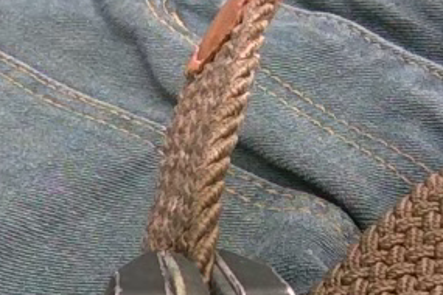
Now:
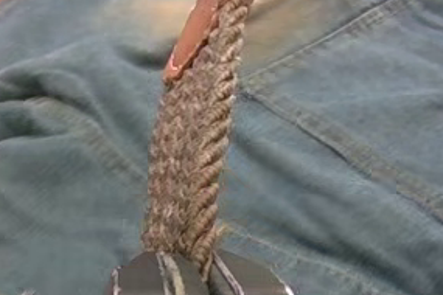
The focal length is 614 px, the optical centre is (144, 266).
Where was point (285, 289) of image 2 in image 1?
on the gripper
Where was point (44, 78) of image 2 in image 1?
out of view
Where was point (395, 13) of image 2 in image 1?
out of view
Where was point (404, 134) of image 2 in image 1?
out of view
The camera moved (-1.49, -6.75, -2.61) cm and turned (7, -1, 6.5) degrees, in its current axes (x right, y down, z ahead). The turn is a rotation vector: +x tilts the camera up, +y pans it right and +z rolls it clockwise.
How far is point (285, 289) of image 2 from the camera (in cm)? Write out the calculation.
In image 1: it moves with the camera, so can't triangulate
Estimated depth ≈ 7.5 cm
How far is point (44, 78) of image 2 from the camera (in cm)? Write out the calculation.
In image 1: out of view, so can't triangulate
Estimated depth ≈ 36.3 cm
